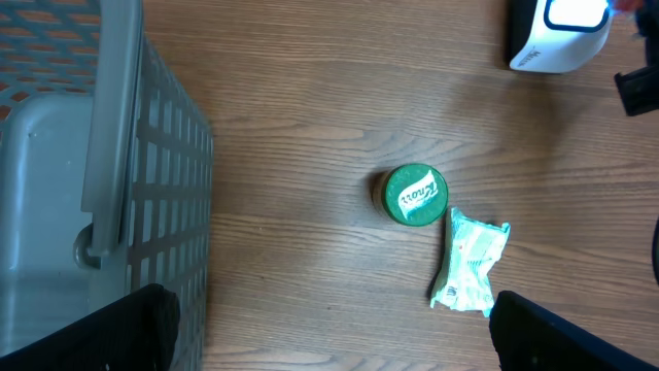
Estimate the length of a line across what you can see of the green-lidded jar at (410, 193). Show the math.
Real size ~ 6.1 cm
Opposite edges: (410, 164), (410, 225)
Size in pixels = 225 - 164 = 61 px
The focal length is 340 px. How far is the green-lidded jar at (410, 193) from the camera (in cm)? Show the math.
Depth = focal length * real size / size in pixels = 340 * 6.1 / 61 = 34.0 cm
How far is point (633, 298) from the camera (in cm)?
43.0
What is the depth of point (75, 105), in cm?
39.4
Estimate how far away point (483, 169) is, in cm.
43.0
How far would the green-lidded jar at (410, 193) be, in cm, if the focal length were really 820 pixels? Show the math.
Depth = focal length * real size / size in pixels = 820 * 6.1 / 61 = 82.0 cm
